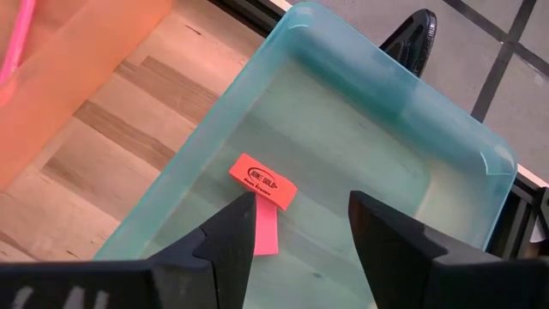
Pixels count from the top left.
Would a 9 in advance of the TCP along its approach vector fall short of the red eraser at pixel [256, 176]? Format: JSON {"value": false}
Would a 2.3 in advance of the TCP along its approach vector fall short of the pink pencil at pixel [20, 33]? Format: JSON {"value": true}
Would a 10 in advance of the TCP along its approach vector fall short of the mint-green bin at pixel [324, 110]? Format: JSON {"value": false}
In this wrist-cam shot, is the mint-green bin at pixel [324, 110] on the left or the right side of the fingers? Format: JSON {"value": "right"}
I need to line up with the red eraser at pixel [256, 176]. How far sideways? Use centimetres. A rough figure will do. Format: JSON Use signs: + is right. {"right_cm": -3}
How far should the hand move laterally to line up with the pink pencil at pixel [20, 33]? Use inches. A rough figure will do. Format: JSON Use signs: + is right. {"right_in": -8}
